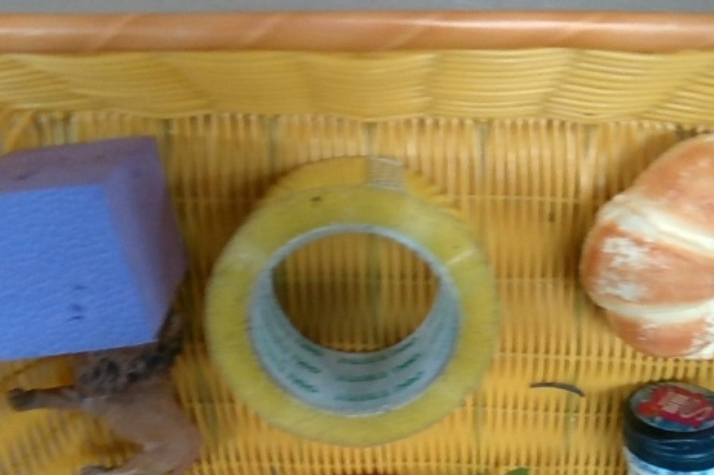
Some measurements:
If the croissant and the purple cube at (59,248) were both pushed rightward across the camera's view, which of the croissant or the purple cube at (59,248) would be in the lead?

The croissant.

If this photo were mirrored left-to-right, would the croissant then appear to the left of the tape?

Yes.

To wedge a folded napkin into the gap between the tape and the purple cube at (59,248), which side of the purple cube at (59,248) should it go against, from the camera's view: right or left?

Right.

